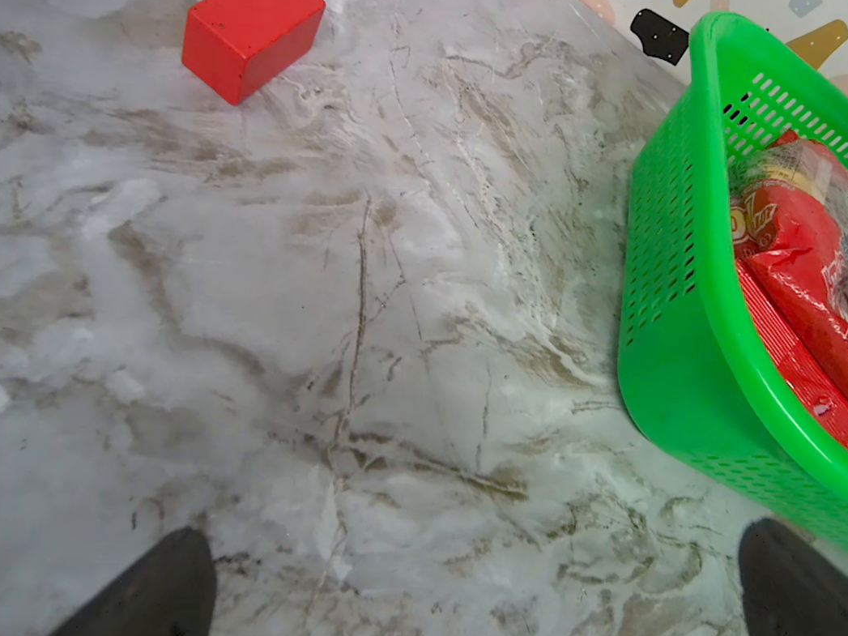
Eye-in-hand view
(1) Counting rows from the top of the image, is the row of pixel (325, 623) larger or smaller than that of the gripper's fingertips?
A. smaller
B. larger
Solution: B. larger
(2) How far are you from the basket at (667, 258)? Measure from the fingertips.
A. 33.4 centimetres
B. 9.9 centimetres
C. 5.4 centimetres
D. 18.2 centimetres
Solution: D. 18.2 centimetres
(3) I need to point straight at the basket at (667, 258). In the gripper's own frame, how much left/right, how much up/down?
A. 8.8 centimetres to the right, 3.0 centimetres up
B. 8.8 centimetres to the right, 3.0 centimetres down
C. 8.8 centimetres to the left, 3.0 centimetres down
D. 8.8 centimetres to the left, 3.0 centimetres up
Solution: B. 8.8 centimetres to the right, 3.0 centimetres down
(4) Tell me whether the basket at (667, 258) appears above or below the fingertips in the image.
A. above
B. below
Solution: A. above
